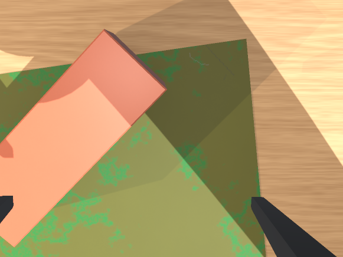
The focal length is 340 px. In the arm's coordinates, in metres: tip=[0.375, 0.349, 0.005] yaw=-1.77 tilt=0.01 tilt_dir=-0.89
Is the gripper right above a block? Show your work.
Block: pixel (65, 134)
Spot straight below the gripper: (138, 154)
Error right in the picture ~ -0.034 m
Error up in the picture ~ 0.023 m
Picture right, in the arm's axes = (cos(yaw), sin(yaw)) = (cos(-1.77), sin(-1.77)) = (-0.198, -0.980)
Picture up, in the arm's axes = (-sin(yaw), cos(yaw)) = (0.980, -0.198)
Move = error right * picture right + error up * picture up = -0.034 * (-0.198, -0.980) + 0.023 * (0.980, -0.198) = (0.029, 0.029) m
New position = tip + move = (0.375, 0.349) + (0.029, 0.029) = (0.404, 0.378) m
Length of the move = sqrt(0.029**2 + 0.029**2) = 0.041 m
Lined up (within 0.02 m)? 0.041 >= 0.02, so no
